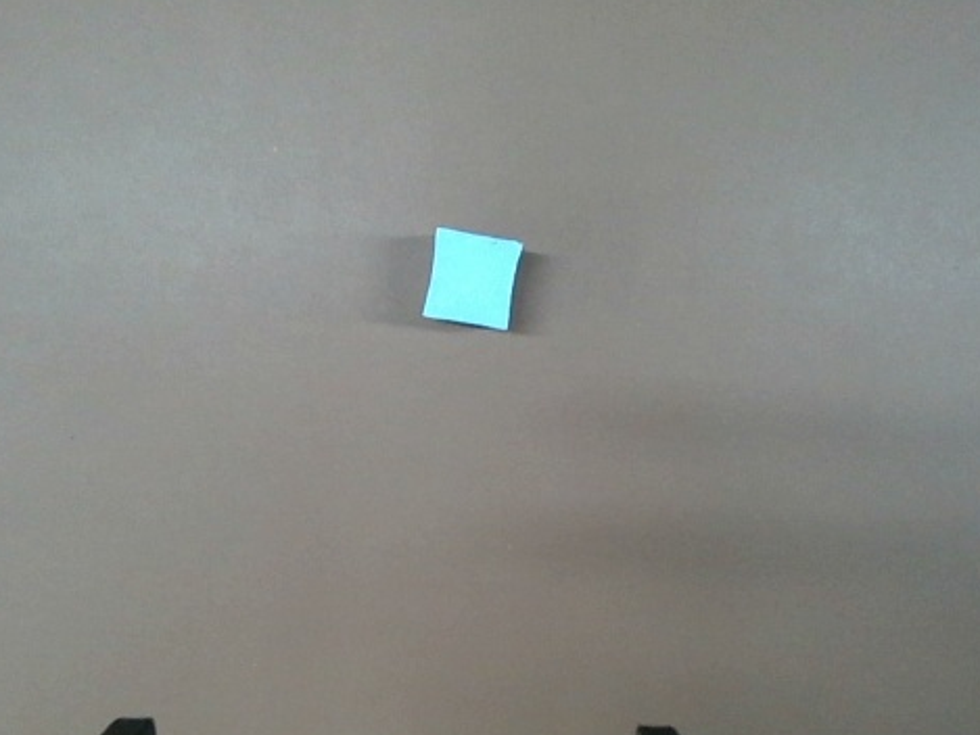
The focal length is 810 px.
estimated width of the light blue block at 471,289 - 5 centimeters
